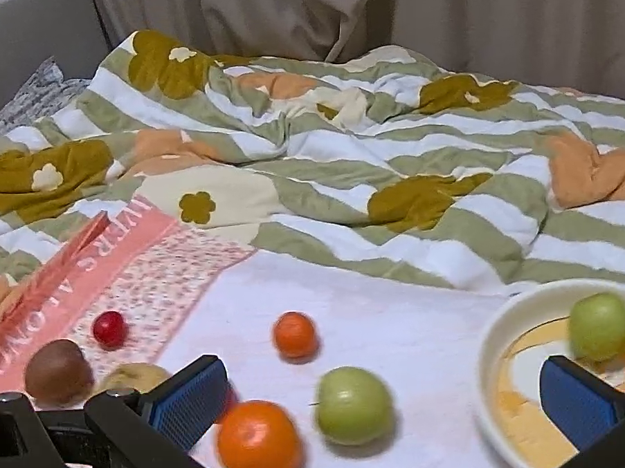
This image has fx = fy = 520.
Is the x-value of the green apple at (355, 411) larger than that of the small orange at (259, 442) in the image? Yes
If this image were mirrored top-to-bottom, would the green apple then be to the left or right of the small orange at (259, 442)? Right
